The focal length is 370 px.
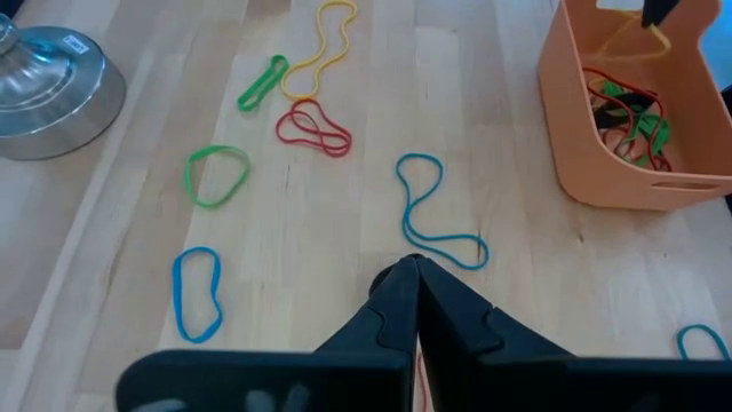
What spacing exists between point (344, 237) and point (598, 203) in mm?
214

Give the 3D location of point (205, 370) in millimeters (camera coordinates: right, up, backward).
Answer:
(-16, -15, -35)

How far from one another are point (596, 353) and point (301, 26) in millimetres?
410

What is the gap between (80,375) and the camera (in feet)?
0.824

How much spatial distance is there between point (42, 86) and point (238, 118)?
15.4 centimetres

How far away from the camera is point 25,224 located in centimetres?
29.4

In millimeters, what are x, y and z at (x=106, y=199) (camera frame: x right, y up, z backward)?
(-219, 9, -307)

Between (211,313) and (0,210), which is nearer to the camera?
(211,313)

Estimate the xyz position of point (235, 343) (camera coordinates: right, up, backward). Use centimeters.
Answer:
(-9.6, -9.6, -26.4)

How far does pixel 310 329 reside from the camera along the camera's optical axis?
27.0 cm

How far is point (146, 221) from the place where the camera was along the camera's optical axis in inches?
11.81

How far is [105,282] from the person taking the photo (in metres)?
0.278

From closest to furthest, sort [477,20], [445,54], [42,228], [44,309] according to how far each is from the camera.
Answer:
1. [44,309]
2. [42,228]
3. [445,54]
4. [477,20]

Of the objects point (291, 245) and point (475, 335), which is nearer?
point (475, 335)

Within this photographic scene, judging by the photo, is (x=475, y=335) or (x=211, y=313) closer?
(x=475, y=335)

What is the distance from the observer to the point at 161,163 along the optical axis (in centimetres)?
32.3

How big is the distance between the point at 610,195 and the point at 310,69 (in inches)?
11.62

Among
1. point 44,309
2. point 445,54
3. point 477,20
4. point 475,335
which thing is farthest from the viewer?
point 477,20

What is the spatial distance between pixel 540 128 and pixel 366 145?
16.9 cm

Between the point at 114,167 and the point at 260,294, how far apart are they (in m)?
0.176

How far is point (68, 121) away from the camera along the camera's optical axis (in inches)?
12.09

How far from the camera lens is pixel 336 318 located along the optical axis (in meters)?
0.274

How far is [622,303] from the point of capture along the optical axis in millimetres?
286
